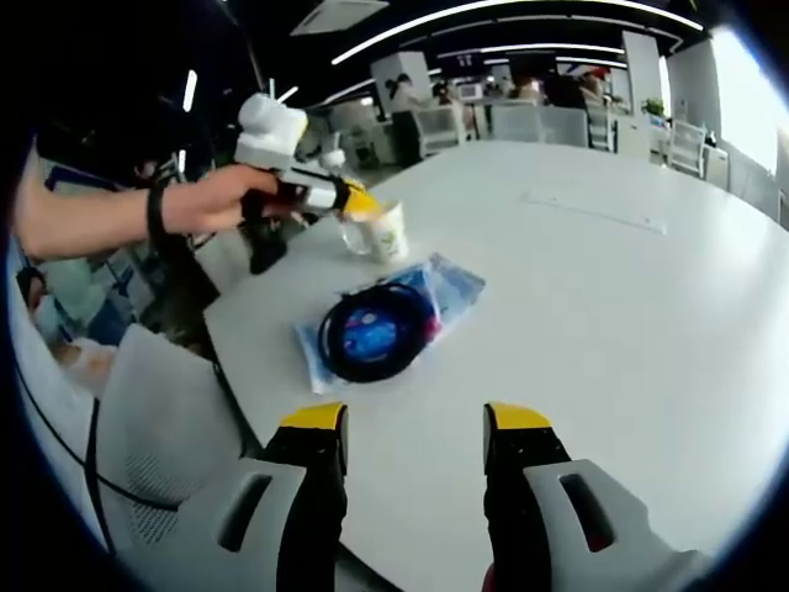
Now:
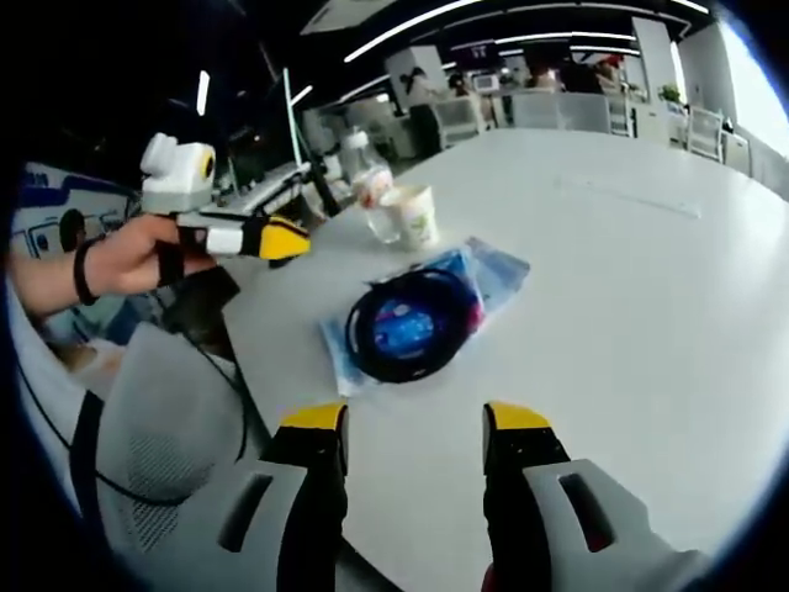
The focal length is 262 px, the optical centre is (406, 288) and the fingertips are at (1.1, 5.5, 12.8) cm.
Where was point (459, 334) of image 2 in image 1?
[418, 341]
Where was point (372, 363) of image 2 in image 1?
[342, 365]
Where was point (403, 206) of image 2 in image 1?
[374, 223]
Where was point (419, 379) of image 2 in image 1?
[382, 380]
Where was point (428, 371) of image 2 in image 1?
[390, 374]
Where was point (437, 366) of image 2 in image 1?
[397, 370]
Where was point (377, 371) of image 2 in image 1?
[346, 373]
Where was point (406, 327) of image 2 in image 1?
[372, 334]
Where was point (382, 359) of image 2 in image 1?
[351, 362]
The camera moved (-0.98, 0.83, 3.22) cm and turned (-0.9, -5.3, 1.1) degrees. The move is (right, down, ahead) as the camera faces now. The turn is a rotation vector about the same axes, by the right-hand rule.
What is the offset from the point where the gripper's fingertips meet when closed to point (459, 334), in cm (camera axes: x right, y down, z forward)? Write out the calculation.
Match in image 1: (418, 341)
Lens distortion: too large to triangulate
Depth: about 21.6 cm
Right of the camera = (x - centre x) * depth / focal length = (459 - 406) * 21.6 / 262 = 4.4 cm
Down from the camera = (y - centre y) * depth / focal length = (334 - 288) * 21.6 / 262 = 3.8 cm
Offset = (right, down, depth) - fingertips = (4.4, 3.8, 21.6) - (1.1, 5.5, 12.8) = (3.3, -1.7, 8.8) cm
Between the fingers? no
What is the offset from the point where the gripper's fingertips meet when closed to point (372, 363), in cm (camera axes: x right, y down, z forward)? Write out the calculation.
Match in image 1: (342, 365)
Lens distortion: small
Corrected for the turn = (342, 365) rotated by (0.9, 5.3, -1.1) degrees = (369, 360)
Parallax in x = 369 - 372 = -3 px, too small to triangulate
Depth: about 21.6 cm
Right of the camera: about -2.9 cm
Down from the camera: about 6.3 cm
Offset = (right, down, depth) - fingertips = (-2.9, 6.3, 21.6) - (1.1, 5.5, 12.8) = (-4.0, 0.8, 8.8) cm
Between the fingers? no
